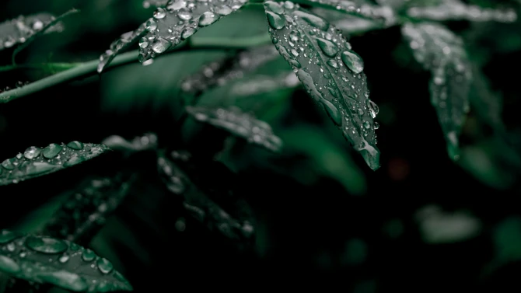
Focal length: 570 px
Question: Depth estimate for the small water bead at (46, 245), please.
[A] 6.9 cm
[B] 2.7 cm
[C] 4.4 cm
[D] 11.0 cm
Answer: [D] 11.0 cm

Question: Depth estimate for the point at (161, 21), please.
[A] 17.3 cm
[B] 11.6 cm
[C] 25.7 cm
Answer: [B] 11.6 cm

Question: Depth estimate for the point at (192, 202), please.
[A] 29.3 cm
[B] 14.2 cm
Answer: [B] 14.2 cm

Question: Depth estimate for the green leaf at (326, 71), please.
[A] 6.0 cm
[B] 11.3 cm
Answer: [B] 11.3 cm

Question: Depth estimate for the point at (173, 156), please.
[A] 49.7 cm
[B] 15.0 cm
[C] 27.3 cm
[D] 8.2 cm
Answer: [B] 15.0 cm

Question: Depth estimate for the point at (186, 6), please.
[A] 19.6 cm
[B] 4.7 cm
[C] 7.6 cm
[D] 12.2 cm
Answer: [D] 12.2 cm

Question: distance from the green leaf at (326, 71) to the small water bead at (46, 245)?
[A] 9.7 cm
[B] 6.4 cm
[C] 21.9 cm
[D] 14.6 cm
Answer: [B] 6.4 cm

Question: Tell me how far it is between the point at (192, 202) and the point at (186, 6).
[A] 13.3 cm
[B] 8.2 cm
[C] 5.0 cm
Answer: [C] 5.0 cm

